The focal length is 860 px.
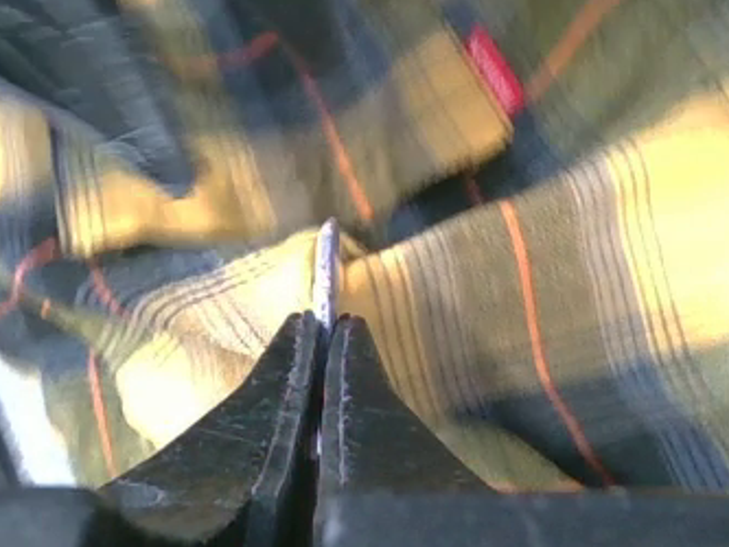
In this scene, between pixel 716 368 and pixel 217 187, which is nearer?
pixel 716 368

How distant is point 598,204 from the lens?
19.1cm

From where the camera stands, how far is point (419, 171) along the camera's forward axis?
0.235 m

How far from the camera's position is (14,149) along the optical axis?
0.258 meters

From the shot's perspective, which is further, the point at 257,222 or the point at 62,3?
the point at 257,222

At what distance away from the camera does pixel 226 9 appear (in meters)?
0.273

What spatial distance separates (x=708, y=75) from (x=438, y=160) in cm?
7.1

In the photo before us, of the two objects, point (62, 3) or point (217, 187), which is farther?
point (217, 187)

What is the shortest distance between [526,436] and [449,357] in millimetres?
24

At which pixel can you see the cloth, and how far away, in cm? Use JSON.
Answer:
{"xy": [692, 254], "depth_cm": 19.0}

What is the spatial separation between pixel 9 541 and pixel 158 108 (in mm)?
135

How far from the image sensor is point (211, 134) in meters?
0.261

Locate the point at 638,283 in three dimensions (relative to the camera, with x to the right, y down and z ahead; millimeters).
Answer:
(59, 2, 186)

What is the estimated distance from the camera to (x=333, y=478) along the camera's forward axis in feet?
0.265

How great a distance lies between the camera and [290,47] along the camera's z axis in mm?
204

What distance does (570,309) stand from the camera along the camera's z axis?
0.600ft

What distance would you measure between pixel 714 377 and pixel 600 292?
0.031 m

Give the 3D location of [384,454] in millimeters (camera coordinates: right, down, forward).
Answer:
(2, 18, 87)

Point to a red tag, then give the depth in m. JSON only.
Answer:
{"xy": [493, 68], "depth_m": 0.225}
